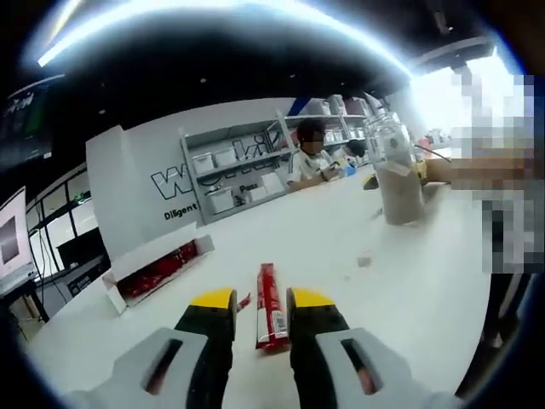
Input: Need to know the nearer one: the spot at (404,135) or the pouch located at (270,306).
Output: The pouch located at (270,306) is nearer the lens.
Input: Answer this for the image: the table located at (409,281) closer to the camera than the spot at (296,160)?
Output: Yes
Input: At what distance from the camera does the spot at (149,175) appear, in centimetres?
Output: That's 228.0 cm.
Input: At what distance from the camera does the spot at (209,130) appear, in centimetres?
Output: 217.9 cm, roughly.
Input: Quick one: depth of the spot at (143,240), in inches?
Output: About 86.7 in.
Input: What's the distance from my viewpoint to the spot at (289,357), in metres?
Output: About 0.094 m from the camera.
